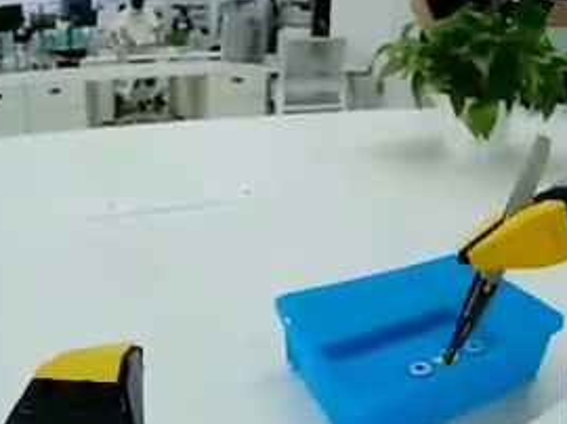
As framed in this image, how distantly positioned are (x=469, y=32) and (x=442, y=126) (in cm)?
45.5

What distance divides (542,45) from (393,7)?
101.34 inches

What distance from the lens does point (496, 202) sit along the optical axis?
1.970ft

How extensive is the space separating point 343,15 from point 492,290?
3755 millimetres

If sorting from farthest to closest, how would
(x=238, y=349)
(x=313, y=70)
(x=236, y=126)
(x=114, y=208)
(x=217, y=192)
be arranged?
(x=313, y=70) > (x=236, y=126) > (x=217, y=192) > (x=114, y=208) > (x=238, y=349)

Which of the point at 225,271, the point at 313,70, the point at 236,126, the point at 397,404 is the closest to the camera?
the point at 397,404

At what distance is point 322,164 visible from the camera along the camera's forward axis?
2.575 feet

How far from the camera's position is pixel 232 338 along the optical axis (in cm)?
34.3

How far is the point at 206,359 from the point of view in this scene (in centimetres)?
31.8

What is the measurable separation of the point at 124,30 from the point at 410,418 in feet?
17.798

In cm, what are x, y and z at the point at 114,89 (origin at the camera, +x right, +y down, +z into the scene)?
(-186.6, -124.1, 442.1)

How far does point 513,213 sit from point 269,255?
0.314m

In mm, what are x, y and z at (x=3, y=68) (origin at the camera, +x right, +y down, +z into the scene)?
(-3429, -1501, 4322)

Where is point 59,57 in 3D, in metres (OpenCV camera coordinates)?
(-2.831, -1.736, 4.728)

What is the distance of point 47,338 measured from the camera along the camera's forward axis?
1.059 ft

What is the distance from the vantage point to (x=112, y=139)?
95.6cm

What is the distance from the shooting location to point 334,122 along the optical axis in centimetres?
113.3

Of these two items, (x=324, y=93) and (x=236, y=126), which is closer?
(x=236, y=126)

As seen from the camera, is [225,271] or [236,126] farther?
[236,126]

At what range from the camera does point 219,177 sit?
2.362ft

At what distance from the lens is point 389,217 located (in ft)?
1.857

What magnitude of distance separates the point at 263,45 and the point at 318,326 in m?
3.398

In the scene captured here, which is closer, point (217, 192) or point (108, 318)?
point (108, 318)
